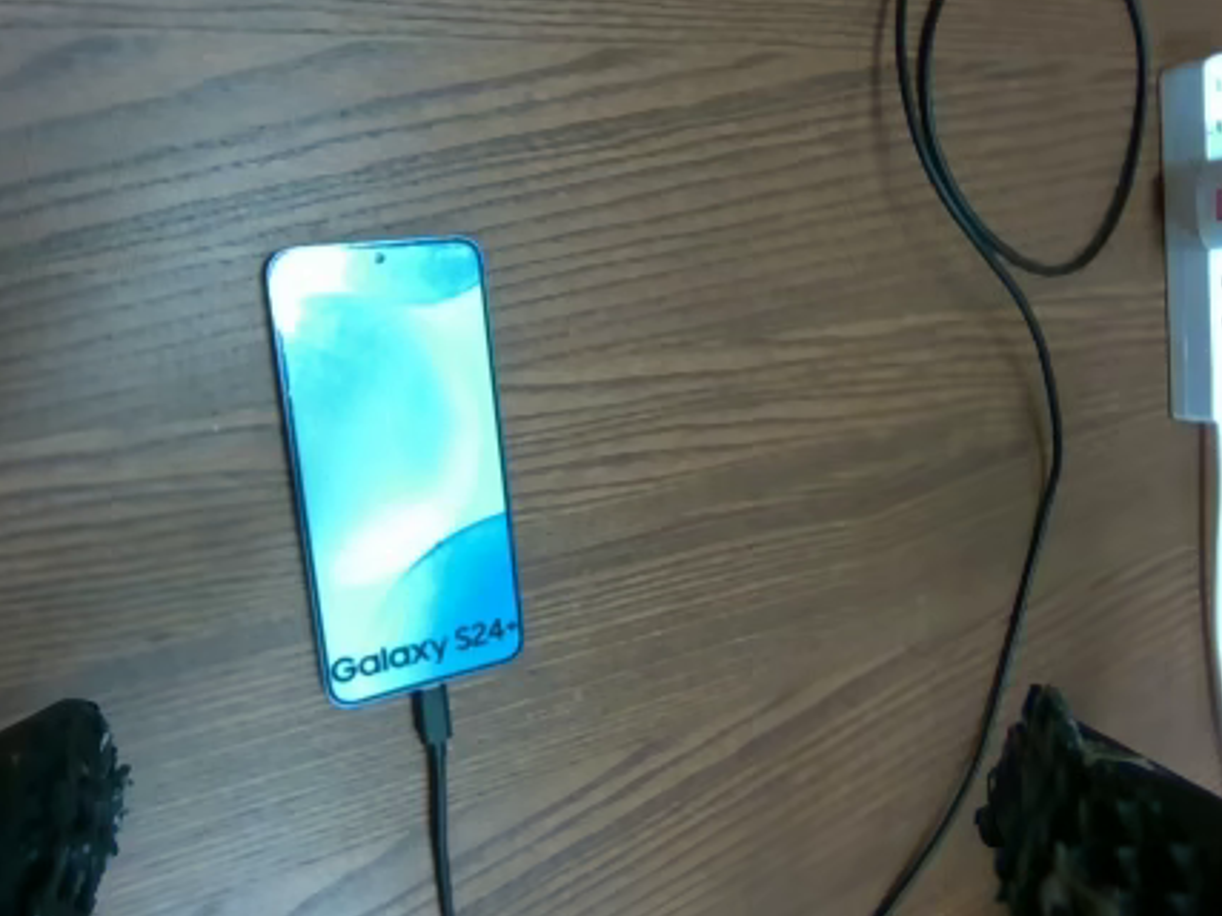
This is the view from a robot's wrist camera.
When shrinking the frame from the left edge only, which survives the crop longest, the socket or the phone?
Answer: the socket
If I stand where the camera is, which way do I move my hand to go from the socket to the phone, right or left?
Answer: left
